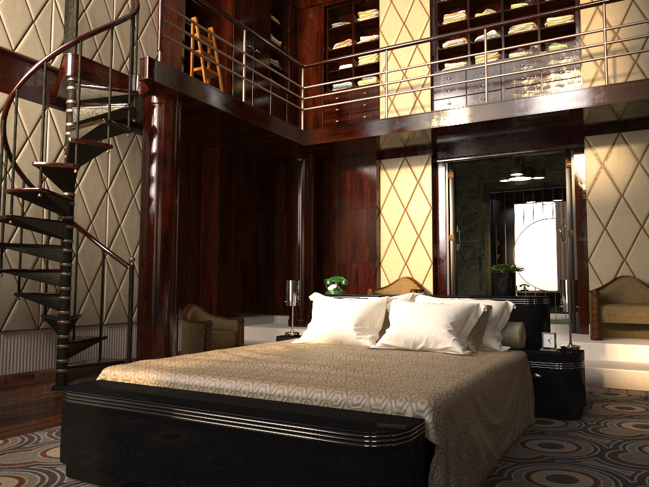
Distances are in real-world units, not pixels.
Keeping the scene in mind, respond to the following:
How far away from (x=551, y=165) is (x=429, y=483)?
20.1ft

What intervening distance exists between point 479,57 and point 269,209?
2.91 meters

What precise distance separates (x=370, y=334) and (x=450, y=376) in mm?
1060

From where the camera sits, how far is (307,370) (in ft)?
7.31

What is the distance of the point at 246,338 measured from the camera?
614 centimetres

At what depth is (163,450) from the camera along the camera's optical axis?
5.99 ft

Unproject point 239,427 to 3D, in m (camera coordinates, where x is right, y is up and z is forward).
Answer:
(-0.25, -0.55, 1.69)

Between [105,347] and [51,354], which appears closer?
[51,354]

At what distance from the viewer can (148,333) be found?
4227 mm

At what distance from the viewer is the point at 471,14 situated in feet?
20.2

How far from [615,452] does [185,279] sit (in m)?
4.35

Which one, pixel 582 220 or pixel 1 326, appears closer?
pixel 1 326

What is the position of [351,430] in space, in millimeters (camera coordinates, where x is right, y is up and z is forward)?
(72, -504, 1513)

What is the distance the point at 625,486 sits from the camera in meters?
2.01

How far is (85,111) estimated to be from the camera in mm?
4015

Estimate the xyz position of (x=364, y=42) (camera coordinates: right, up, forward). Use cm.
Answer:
(47, 240, 671)

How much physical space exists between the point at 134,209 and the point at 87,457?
354 centimetres

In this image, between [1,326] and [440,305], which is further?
[1,326]

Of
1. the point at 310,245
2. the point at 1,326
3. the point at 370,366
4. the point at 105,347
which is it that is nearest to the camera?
the point at 370,366

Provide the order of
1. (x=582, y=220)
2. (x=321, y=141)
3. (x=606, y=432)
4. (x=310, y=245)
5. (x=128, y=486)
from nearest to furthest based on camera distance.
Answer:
(x=128, y=486), (x=606, y=432), (x=582, y=220), (x=321, y=141), (x=310, y=245)

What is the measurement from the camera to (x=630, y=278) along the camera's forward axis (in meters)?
4.97

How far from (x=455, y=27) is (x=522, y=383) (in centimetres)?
468

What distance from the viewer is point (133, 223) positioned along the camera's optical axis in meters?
5.22
